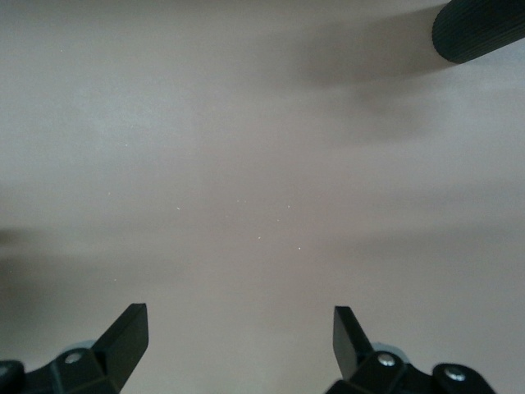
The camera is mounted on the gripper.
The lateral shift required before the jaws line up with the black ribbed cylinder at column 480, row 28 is 0.28 m right.
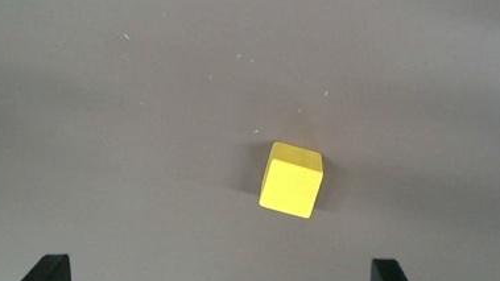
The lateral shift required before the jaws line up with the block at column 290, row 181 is 0.04 m right.
